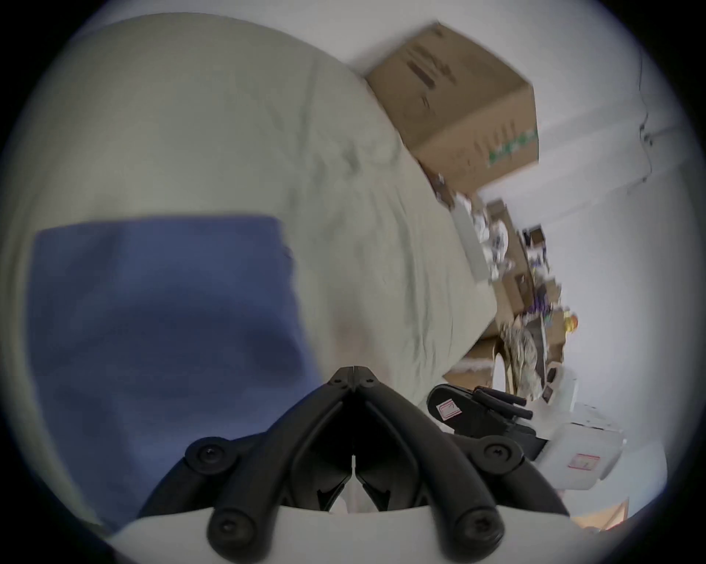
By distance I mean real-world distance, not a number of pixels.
Q: distance between the spot at 500,242 and the spot at 210,343? Use a full sentence. The distance of the spot at 500,242 from the spot at 210,343 is about 82.1cm.
How far is the spot at 406,187 from the spot at 365,342? Use a full sentence. Between the spot at 406,187 and the spot at 365,342, the distance is 37.1cm.
whats closer to the camera the spot at 316,347 or the spot at 240,272
Use a full sentence. Checking the spot at 316,347 against the spot at 240,272, the one with less depth is the spot at 240,272.
